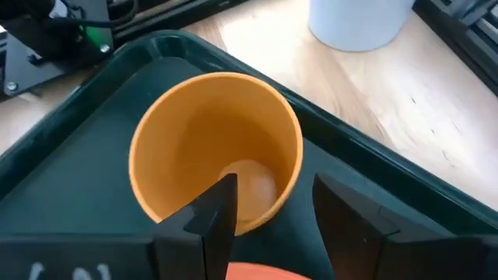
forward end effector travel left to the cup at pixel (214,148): 6.7 centimetres
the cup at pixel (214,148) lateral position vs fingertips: 3.4 centimetres left
